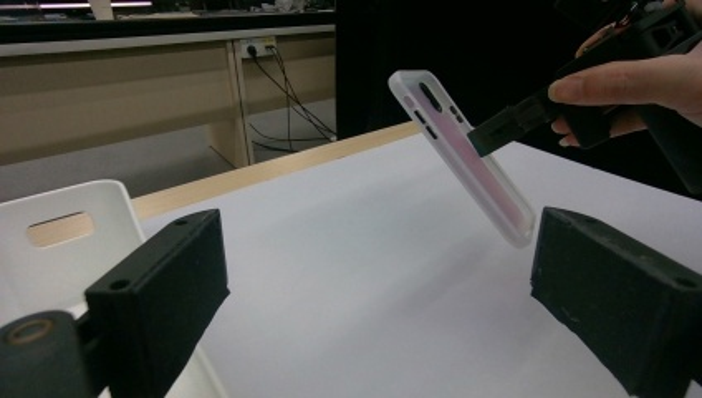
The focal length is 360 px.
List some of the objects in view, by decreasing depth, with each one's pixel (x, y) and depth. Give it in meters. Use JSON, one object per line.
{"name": "white power outlet", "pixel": [262, 47], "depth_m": 1.665}
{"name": "white plastic basket", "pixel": [37, 274], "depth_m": 0.276}

